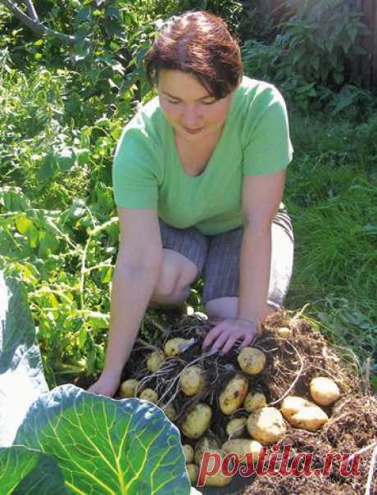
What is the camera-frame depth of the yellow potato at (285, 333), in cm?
232.8
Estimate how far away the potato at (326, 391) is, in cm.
215.4
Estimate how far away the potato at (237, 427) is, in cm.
206.8
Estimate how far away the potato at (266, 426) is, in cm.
202.1
